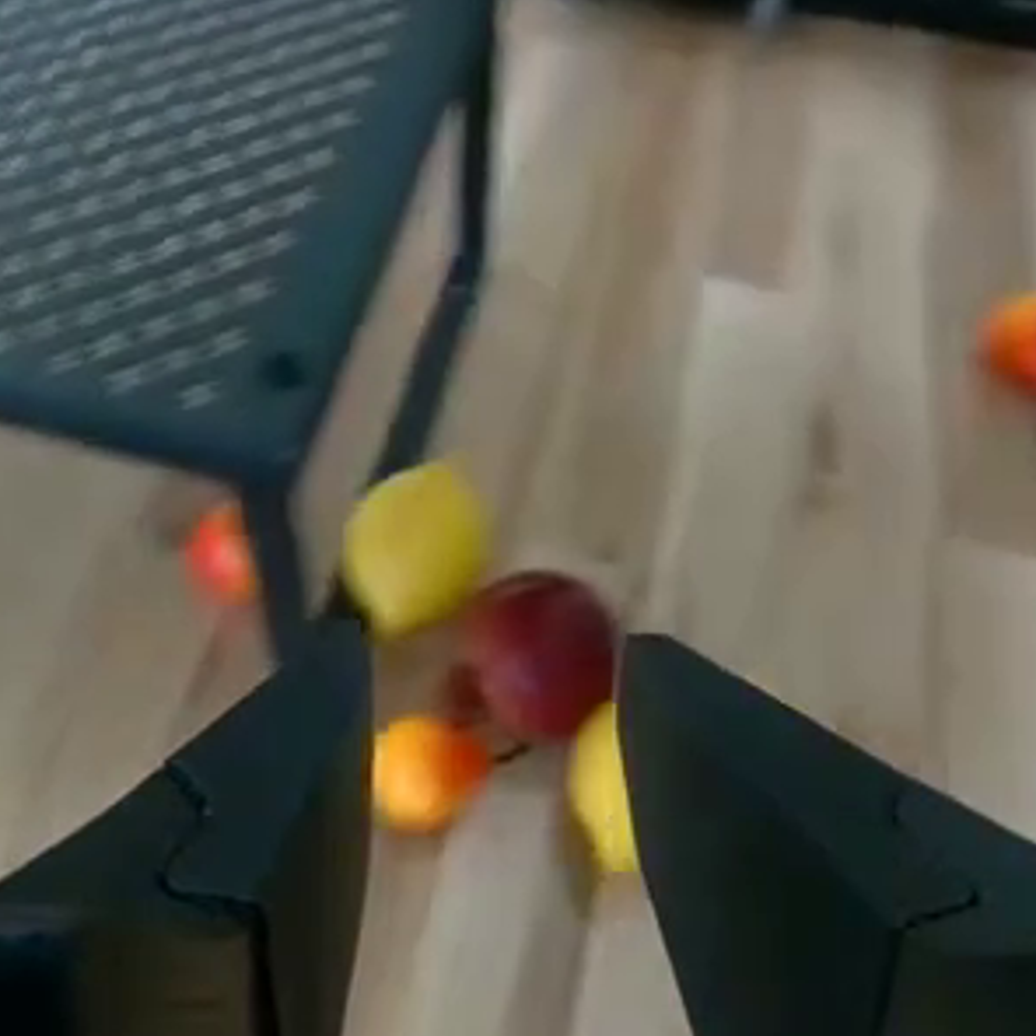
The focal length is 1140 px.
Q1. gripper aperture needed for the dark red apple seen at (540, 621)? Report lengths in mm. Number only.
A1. 44

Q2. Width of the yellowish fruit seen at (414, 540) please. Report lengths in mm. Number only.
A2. 46

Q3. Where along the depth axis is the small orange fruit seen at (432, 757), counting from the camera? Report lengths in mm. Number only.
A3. 316

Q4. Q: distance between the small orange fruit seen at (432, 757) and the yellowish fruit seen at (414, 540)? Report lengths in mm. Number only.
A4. 65

